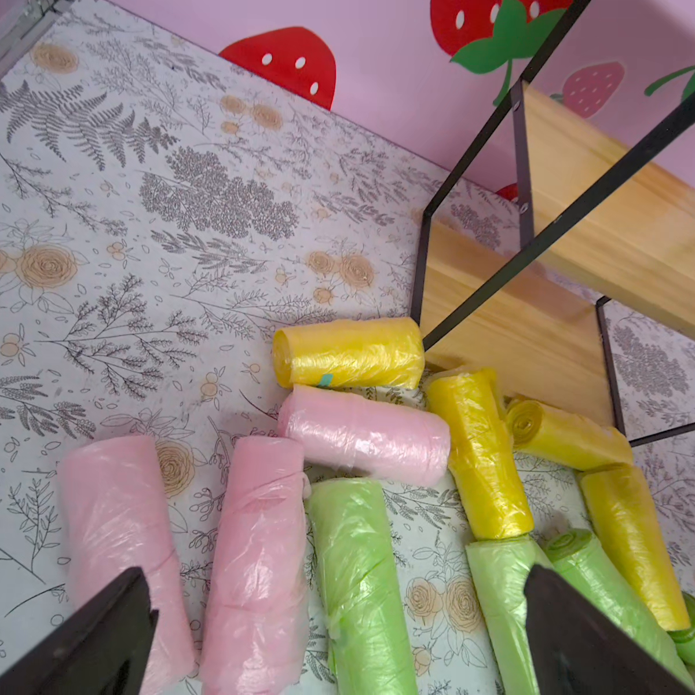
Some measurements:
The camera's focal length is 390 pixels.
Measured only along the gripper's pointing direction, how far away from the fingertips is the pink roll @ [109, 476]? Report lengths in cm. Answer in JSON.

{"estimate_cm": 11.2}

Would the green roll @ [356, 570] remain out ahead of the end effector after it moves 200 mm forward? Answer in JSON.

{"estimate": false}

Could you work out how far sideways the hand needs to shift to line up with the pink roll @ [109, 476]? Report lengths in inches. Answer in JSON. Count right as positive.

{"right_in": -5.4}

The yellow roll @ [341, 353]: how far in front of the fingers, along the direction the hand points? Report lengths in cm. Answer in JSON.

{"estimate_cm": 22.6}

